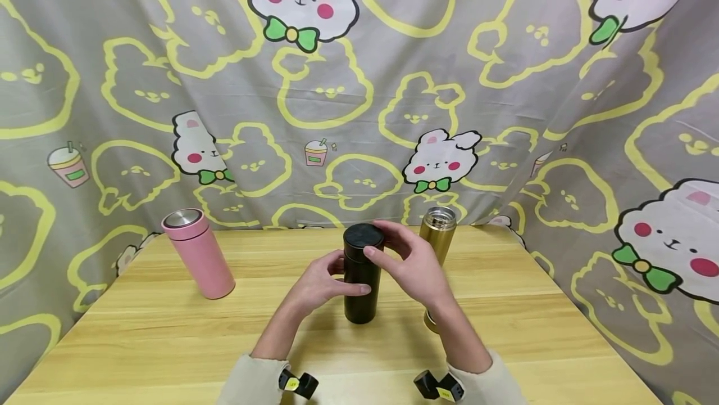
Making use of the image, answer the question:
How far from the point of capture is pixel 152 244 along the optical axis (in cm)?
68.0

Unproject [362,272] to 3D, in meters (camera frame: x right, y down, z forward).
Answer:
(0.005, 0.124, 0.426)

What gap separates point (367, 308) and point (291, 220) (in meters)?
0.364

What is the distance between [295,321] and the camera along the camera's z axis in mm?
387

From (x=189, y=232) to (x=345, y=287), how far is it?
11.16 inches

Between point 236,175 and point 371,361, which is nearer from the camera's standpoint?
point 371,361

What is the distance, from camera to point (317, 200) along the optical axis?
71.9 cm

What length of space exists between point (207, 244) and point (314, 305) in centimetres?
23.6

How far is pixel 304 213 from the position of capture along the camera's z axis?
2.408ft

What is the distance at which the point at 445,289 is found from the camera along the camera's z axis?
0.323 meters

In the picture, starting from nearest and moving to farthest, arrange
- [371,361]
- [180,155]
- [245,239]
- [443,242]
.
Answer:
[371,361] → [443,242] → [180,155] → [245,239]

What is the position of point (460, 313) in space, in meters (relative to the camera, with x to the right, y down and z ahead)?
(0.123, 0.148, 0.318)

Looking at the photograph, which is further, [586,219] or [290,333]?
[586,219]

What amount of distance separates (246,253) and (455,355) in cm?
52.6

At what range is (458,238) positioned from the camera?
2.415ft

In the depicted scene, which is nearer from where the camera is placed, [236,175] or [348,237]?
[348,237]

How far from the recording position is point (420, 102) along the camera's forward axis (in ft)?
1.927

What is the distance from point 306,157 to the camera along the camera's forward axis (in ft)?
2.107

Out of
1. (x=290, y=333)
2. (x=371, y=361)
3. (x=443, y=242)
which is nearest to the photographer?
(x=290, y=333)

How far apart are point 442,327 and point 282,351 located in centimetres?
22.4

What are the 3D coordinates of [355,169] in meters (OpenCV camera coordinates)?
(-0.011, -0.095, 0.672)

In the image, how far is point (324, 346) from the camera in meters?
0.474

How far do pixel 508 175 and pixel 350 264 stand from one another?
0.514m
